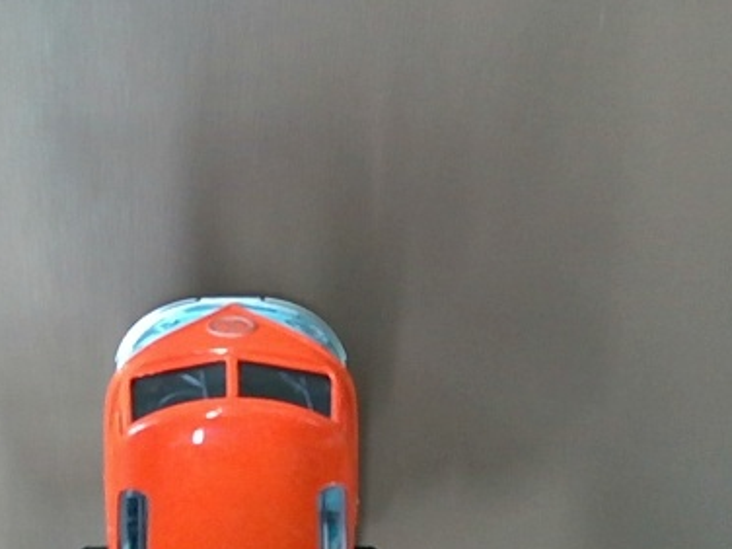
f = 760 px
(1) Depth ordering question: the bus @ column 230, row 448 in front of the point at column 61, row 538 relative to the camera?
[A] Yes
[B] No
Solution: [A] Yes
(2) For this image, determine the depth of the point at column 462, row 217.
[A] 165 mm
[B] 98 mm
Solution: [A] 165 mm
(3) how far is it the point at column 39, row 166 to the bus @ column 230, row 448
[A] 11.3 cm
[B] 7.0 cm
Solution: [B] 7.0 cm
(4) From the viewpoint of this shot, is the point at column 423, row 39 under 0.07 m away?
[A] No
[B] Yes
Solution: [A] No
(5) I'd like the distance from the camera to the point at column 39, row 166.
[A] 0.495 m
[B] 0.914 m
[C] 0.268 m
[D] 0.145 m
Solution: [D] 0.145 m
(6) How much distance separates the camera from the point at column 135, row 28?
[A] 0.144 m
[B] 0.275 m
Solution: [A] 0.144 m
